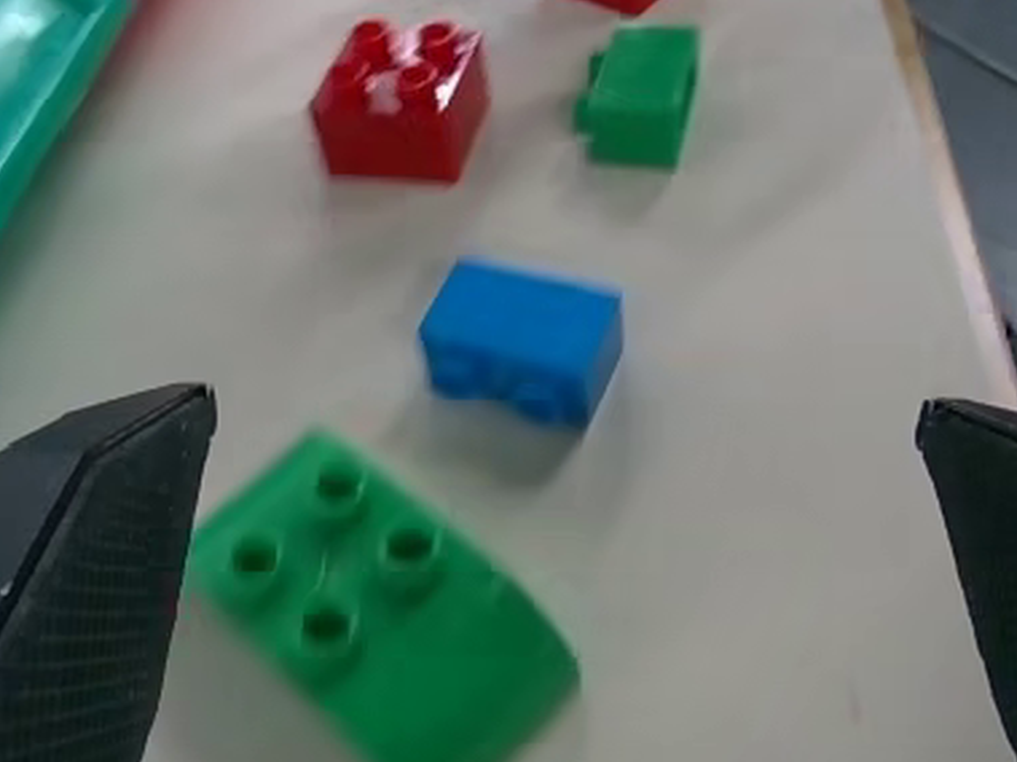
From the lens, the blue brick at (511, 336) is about 185 millimeters away.
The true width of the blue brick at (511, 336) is 24 millimeters.
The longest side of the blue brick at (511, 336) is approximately 35 millimeters.
